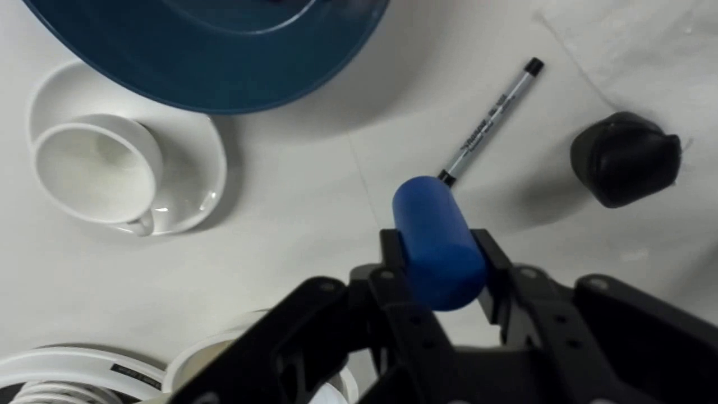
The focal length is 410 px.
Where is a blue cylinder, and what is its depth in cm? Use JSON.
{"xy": [442, 253], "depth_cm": 14.0}
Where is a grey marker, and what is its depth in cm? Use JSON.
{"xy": [455, 169], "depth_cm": 28.3}
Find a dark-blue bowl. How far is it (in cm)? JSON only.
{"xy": [217, 56], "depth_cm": 22.6}
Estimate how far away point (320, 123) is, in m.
0.272
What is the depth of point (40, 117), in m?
0.253
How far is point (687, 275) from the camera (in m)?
0.341
